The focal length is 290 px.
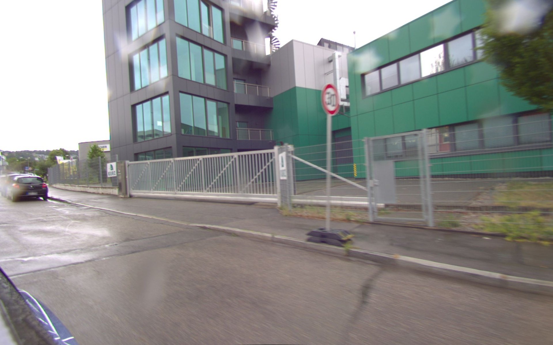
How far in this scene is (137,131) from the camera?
24538mm

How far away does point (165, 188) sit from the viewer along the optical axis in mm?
15019

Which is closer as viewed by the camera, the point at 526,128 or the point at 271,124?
the point at 526,128

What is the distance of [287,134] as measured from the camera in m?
26.7

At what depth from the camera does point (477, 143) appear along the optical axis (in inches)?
518

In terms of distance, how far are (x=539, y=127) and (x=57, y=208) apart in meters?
21.3

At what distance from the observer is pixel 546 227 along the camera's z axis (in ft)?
18.2

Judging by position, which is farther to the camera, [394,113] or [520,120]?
[394,113]

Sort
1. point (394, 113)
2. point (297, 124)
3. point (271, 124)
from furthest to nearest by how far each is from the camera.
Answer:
point (271, 124), point (297, 124), point (394, 113)

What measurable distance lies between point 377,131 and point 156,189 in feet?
42.8

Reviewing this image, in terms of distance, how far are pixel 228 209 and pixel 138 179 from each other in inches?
329

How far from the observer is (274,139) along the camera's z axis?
93.3 ft

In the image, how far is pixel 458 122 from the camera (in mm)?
13469

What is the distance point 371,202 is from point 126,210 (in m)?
9.88

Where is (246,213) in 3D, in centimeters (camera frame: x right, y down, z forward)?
(-86, 136, 956)

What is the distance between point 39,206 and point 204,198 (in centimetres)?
901

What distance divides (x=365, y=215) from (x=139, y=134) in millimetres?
21373

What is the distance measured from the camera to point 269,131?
1136 inches

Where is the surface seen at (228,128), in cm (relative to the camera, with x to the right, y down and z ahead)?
(-392, -382, 2592)

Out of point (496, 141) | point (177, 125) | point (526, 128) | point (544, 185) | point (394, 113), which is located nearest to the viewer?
point (544, 185)

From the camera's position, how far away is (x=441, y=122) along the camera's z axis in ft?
46.2

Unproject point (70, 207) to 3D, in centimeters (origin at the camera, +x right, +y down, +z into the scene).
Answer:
(-992, 173, 1411)
